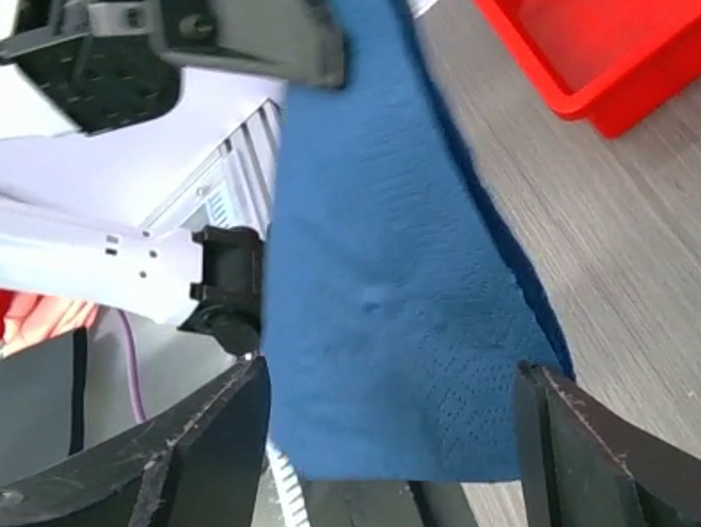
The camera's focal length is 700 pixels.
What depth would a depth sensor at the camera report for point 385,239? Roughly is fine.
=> ~154 millimetres.
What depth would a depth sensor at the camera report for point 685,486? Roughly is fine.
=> ~78 millimetres.
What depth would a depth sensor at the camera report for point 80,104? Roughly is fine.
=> ~334 millimetres.
